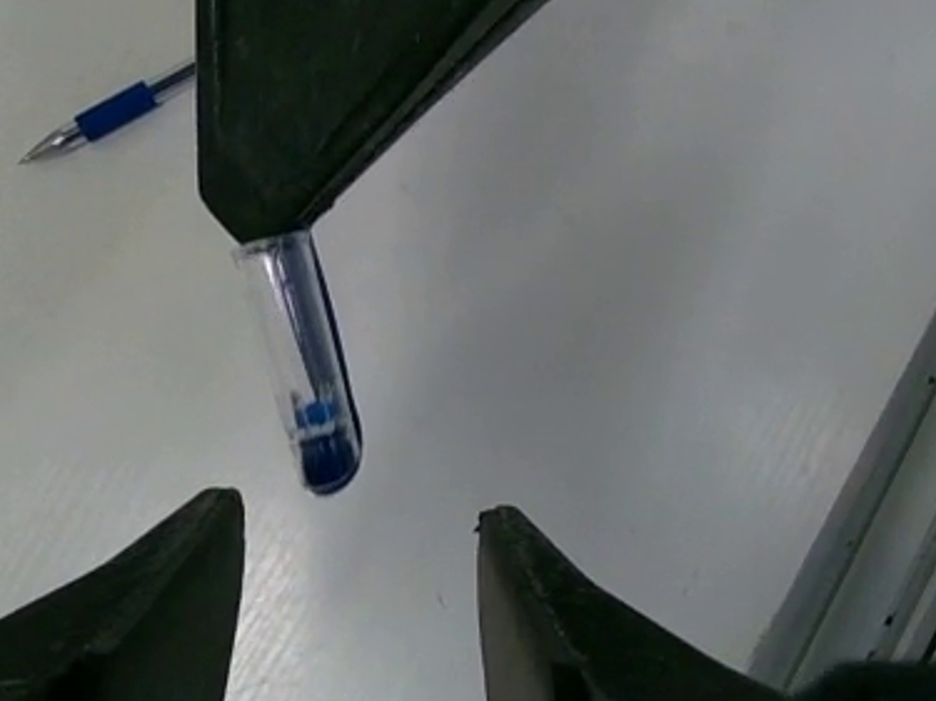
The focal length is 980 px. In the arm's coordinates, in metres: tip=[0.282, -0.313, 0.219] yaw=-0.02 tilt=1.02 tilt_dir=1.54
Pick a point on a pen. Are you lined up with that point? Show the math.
Pen: at (108, 116)
Going straight down, the gripper lands at: (363, 533)
Offset right in the picture ~ -0.095 m
Offset up in the picture ~ 0.150 m
Picture right, in the arm's axes = (cos(yaw), sin(yaw)) = (cos(-0.02), sin(-0.02)) = (1.000, -0.020)
Picture up, in the arm's axes = (-sin(yaw), cos(yaw)) = (0.020, 1.000)
Move = offset right * picture right + offset up * picture up = -0.095 * (1.000, -0.020) + 0.150 * (0.020, 1.000) = (-0.092, 0.152) m
Goal = tip + move = (0.282, -0.313) + (-0.092, 0.152) = (0.190, -0.161) m
Distance to move = sqrt((-0.092)**2 + 0.152**2) = 0.178 m
Lined up (within 0.02 m)? 0.178 >= 0.02, so no
